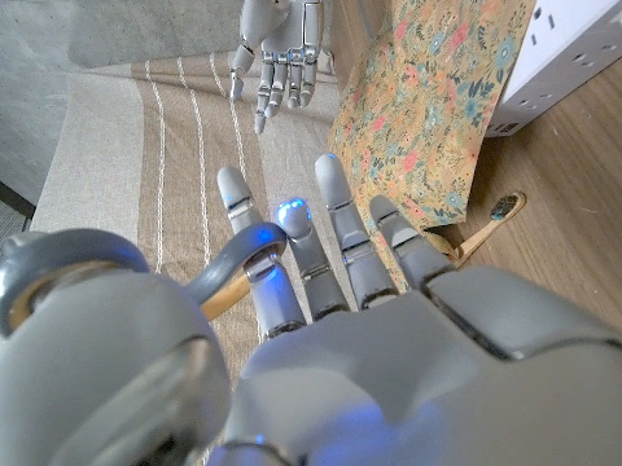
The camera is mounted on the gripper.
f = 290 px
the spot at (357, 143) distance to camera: 48 centimeters.
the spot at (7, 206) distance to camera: 134 centimeters.
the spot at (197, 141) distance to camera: 82 centimeters.
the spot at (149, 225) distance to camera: 69 centimeters.
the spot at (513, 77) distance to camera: 21 centimeters.
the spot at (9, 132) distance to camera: 110 centimeters.
